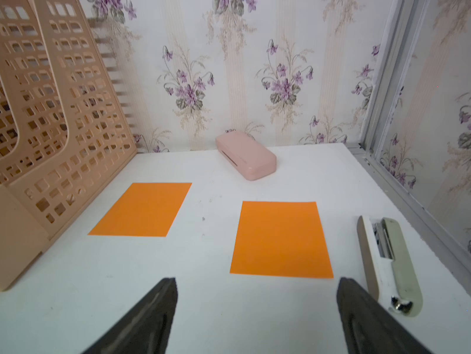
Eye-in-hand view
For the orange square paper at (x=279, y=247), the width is 0.118 m.
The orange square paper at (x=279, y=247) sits 0.257 m from the camera.
